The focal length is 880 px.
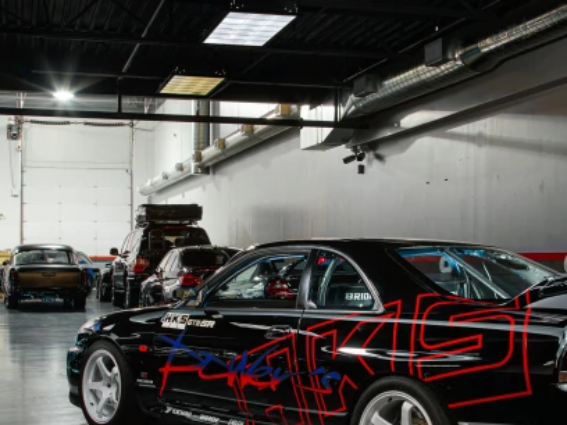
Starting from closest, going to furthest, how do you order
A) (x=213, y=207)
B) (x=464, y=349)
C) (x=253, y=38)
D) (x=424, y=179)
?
(x=464, y=349), (x=253, y=38), (x=424, y=179), (x=213, y=207)

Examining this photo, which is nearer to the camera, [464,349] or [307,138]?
[464,349]

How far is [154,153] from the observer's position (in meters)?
33.0

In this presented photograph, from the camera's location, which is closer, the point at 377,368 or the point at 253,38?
the point at 377,368

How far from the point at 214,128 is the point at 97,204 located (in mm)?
11147

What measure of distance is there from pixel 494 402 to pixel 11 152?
30.7 m

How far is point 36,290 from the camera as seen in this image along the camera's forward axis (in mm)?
18138

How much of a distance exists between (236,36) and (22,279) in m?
10.1

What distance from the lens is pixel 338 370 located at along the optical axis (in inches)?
175

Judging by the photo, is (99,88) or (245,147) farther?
(245,147)

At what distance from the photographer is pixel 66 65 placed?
12169mm

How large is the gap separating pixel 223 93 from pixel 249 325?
327 inches

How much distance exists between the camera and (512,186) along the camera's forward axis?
31.5 feet

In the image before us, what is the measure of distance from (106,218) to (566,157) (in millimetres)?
26185

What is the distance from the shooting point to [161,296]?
1431cm

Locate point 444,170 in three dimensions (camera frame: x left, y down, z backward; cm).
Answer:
(-203, -53, -1113)

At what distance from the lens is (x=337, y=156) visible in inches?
579

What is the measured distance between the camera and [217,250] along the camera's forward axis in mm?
14485

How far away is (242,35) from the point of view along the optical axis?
966cm

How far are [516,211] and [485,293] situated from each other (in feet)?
16.8

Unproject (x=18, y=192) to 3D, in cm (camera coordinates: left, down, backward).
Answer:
(962, -72, -3230)

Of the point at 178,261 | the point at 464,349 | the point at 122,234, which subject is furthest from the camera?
the point at 122,234

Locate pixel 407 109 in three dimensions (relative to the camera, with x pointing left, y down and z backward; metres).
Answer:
(-1.68, -1.40, -11.95)
